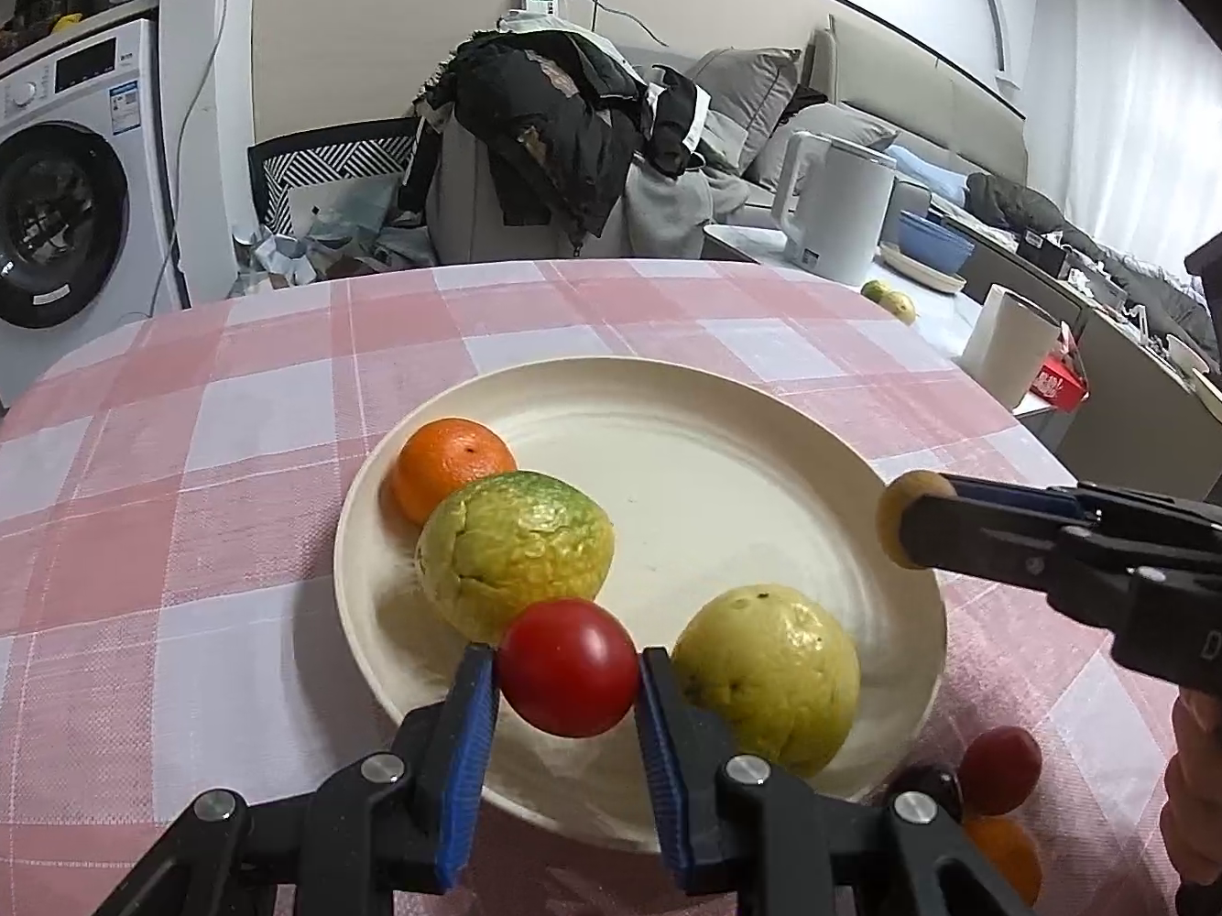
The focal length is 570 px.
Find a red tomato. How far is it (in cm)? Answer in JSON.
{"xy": [567, 667], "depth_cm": 11.2}
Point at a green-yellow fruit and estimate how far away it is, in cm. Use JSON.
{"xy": [516, 550], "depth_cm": 15.5}
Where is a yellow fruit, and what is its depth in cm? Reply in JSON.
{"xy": [769, 664], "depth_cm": 12.9}
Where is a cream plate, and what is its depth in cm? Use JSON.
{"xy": [728, 454], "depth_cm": 28.3}
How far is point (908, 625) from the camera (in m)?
0.191
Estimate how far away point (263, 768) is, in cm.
14.8
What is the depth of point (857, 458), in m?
0.244
